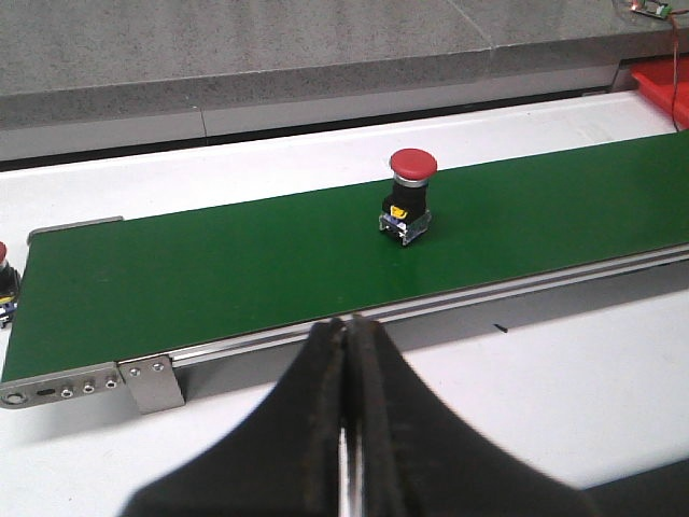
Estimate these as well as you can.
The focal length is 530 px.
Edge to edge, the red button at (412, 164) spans 1.4in.
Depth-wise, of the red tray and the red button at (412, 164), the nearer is the red button.
